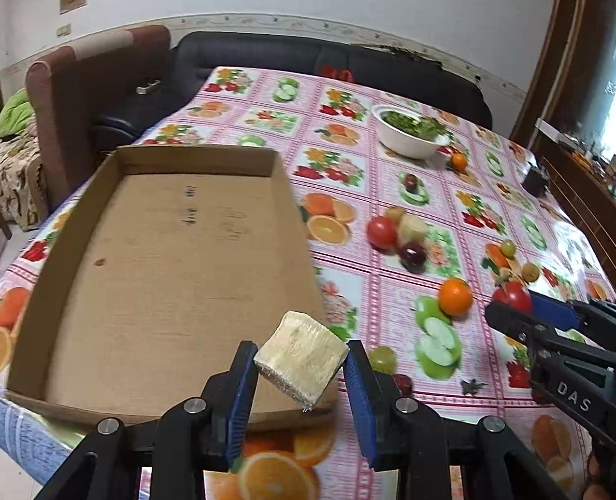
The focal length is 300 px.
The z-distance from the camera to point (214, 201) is 0.309 meters.
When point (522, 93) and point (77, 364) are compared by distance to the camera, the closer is point (77, 364).
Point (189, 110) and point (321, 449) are 0.567 meters apart.
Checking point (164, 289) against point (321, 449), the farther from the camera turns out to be point (164, 289).
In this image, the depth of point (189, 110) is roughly 0.491 meters.
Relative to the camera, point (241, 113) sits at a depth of 0.507 meters.
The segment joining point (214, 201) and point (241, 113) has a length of 0.284 meters.
